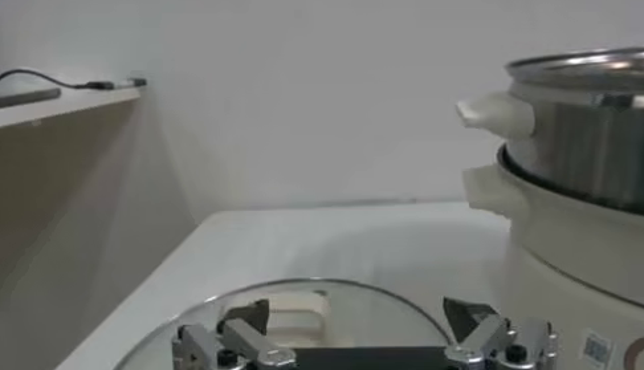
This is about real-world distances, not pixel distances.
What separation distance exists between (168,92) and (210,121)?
0.077 m

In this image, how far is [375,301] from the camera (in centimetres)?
42.4

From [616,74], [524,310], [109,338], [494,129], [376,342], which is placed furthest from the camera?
[109,338]

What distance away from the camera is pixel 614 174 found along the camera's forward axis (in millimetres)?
229

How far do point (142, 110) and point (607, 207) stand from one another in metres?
0.668

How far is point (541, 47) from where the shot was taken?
1.950 ft

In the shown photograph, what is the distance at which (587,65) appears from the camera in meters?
0.393

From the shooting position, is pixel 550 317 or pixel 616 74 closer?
pixel 616 74

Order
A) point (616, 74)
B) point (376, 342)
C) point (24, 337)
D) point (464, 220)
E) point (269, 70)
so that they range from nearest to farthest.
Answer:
point (616, 74) → point (376, 342) → point (464, 220) → point (269, 70) → point (24, 337)

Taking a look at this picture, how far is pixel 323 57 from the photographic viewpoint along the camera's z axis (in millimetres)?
645

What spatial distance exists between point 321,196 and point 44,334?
2.172ft

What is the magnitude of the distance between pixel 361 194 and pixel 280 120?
17.3 cm

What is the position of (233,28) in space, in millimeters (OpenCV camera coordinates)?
(-129, -229, 653)

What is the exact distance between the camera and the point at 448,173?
66.9cm

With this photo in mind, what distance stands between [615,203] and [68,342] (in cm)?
99.7

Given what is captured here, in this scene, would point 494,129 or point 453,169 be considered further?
point 453,169

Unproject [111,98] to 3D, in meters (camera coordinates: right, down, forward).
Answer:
(-0.299, -0.122, 0.634)

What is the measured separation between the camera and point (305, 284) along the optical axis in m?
0.466

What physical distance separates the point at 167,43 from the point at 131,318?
420mm

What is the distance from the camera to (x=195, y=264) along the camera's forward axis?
0.550 m

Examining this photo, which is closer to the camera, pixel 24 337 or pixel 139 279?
pixel 139 279

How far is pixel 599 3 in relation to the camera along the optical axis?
56.7 centimetres

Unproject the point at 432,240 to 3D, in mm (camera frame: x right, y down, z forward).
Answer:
(142, 71, 552)
